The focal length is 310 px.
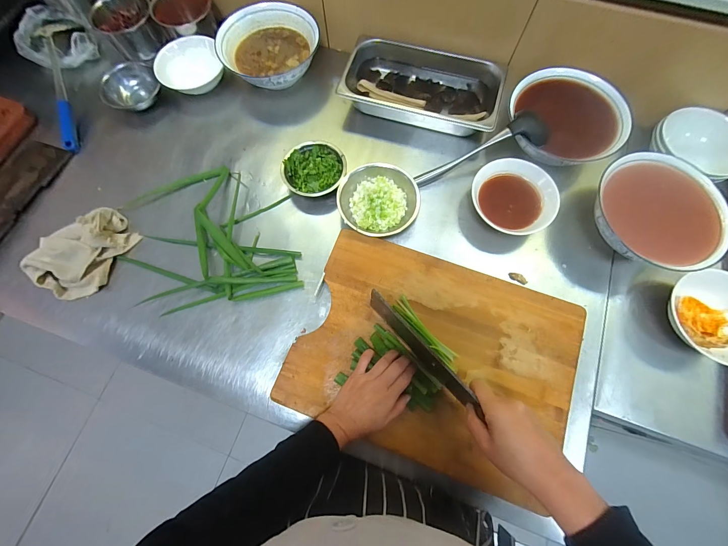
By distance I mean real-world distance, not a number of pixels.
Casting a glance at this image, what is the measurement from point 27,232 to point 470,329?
892 mm

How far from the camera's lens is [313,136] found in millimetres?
666

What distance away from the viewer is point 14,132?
0.671m

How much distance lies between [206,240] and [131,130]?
359 mm

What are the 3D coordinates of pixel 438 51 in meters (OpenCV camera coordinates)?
(0.166, -0.494, 0.681)

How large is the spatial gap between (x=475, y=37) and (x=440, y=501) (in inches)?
33.04

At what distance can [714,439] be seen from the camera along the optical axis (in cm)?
49.6

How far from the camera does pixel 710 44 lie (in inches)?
20.75

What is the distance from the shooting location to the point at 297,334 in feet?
1.749

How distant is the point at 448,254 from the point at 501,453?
370 millimetres

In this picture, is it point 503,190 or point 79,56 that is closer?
point 503,190

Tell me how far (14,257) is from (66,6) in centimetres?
60.4

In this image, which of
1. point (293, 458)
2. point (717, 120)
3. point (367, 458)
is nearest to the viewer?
point (293, 458)

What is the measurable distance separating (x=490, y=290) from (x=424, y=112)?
396mm

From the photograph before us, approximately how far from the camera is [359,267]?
0.547 metres

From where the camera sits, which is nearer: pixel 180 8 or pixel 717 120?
pixel 717 120

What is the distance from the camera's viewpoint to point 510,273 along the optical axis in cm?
56.8

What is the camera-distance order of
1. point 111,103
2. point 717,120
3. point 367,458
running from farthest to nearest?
point 111,103
point 717,120
point 367,458

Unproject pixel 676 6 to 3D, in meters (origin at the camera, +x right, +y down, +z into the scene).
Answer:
(0.497, -0.425, 0.486)

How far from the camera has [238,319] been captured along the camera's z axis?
1.770ft

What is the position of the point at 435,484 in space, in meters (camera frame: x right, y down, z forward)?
(0.113, 0.335, 0.482)

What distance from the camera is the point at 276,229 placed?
1.960 ft

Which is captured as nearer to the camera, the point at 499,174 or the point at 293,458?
the point at 293,458
